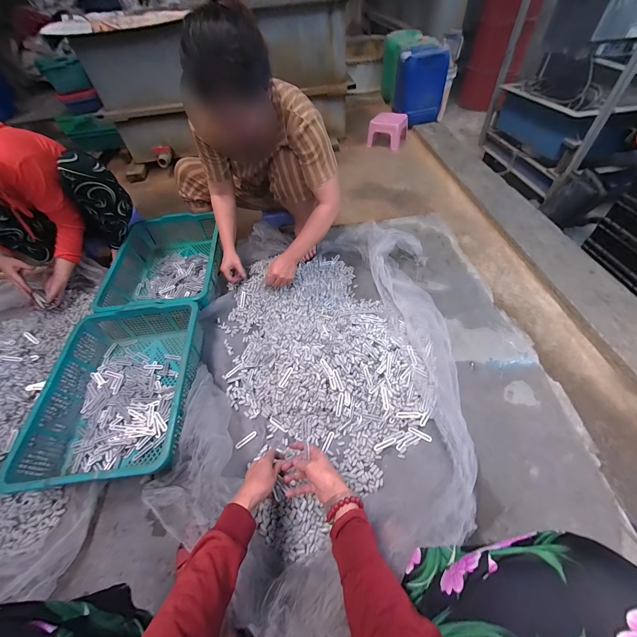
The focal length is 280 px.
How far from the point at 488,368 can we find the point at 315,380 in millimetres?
487

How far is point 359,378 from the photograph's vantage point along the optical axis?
2.459 feet

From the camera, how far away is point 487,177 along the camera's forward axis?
1.654 meters

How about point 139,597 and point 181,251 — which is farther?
point 181,251

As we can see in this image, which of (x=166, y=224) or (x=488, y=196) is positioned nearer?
(x=166, y=224)

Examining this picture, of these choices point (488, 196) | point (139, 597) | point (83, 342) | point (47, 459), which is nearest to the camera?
point (139, 597)

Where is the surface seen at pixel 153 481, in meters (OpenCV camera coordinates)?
(-0.388, 0.384, 0.662)

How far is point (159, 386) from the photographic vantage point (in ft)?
2.751

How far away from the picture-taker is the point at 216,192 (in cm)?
100.9

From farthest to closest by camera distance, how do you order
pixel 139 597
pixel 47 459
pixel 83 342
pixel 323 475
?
pixel 83 342 → pixel 47 459 → pixel 139 597 → pixel 323 475

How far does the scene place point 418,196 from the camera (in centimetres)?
171.4

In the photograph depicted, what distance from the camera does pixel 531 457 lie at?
26.04 inches

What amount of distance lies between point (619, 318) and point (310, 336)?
3.610 feet

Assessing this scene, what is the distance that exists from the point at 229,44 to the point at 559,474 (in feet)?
3.817

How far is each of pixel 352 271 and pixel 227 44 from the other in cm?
71.9

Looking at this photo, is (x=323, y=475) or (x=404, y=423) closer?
(x=323, y=475)

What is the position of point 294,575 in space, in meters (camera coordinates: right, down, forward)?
(-0.042, 0.455, 0.498)

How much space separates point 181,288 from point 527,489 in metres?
1.188

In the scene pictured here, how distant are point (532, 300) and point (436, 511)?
0.953m

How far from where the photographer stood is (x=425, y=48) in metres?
2.003

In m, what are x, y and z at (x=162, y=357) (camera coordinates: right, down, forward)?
(-0.507, 0.125, 0.917)

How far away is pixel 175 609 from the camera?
0.345m

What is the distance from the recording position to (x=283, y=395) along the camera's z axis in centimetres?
75.2
